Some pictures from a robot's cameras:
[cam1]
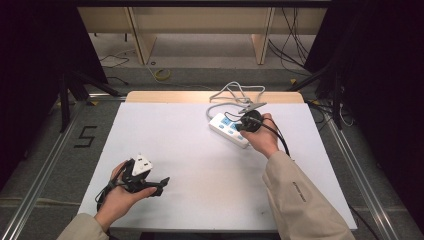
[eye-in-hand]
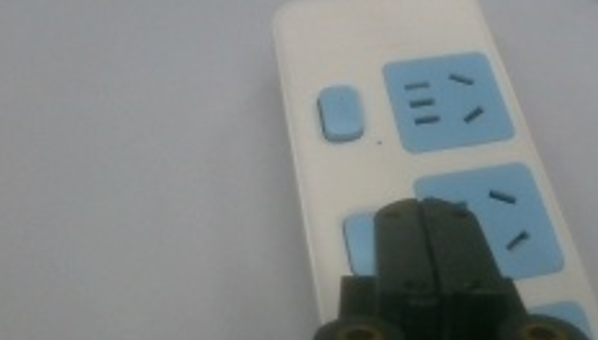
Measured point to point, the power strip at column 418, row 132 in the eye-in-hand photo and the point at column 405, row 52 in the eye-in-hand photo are 1.2 inches apart.
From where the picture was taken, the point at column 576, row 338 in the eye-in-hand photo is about 2.6 inches away.
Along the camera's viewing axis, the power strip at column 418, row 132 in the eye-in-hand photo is 6.4 inches out.
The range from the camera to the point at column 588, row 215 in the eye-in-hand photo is 7.1 inches.
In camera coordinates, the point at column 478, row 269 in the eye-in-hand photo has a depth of 3.3 inches.
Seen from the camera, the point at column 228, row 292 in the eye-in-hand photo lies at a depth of 6.8 inches.
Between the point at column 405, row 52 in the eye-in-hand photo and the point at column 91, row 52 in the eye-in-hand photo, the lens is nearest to the point at column 405, row 52 in the eye-in-hand photo.
